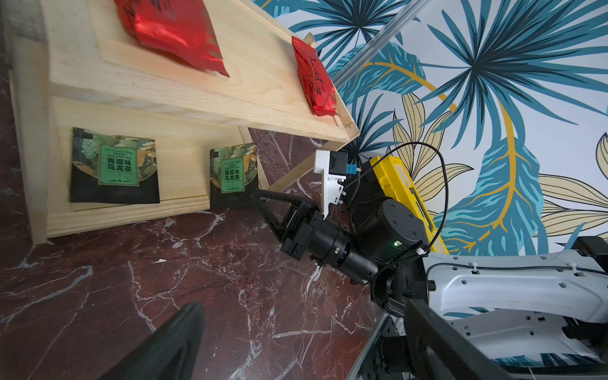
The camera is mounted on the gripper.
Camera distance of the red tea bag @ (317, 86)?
Approximately 26.9 cm.
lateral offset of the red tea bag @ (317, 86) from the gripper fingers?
Right by 1.8 cm.
